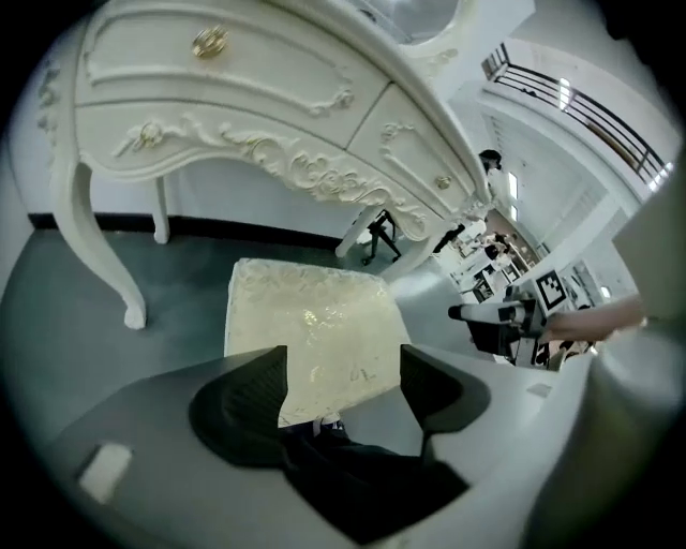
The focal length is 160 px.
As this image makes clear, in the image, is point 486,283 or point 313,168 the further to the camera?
point 486,283

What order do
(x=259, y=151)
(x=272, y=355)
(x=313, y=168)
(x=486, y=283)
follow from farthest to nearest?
(x=486, y=283) > (x=313, y=168) > (x=259, y=151) > (x=272, y=355)

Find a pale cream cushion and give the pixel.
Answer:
[304, 321]

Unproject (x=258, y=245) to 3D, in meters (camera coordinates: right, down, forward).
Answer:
(-0.447, -0.140, 0.773)

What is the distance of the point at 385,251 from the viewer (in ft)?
4.696

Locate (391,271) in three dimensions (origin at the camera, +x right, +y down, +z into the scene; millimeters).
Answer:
(198, -1, 674)

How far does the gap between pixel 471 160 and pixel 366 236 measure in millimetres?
1136

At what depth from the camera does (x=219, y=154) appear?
14.0 centimetres

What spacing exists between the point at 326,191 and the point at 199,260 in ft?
2.249

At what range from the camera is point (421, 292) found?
1.548 meters

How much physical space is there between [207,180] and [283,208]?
1.130 ft

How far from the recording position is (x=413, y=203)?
1.066 ft

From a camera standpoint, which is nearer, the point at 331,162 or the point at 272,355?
the point at 272,355

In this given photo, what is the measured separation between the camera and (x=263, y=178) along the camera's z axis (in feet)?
1.810

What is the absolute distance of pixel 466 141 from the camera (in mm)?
201

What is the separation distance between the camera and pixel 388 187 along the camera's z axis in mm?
281

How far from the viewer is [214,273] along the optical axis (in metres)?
0.580

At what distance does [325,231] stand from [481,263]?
3476 millimetres
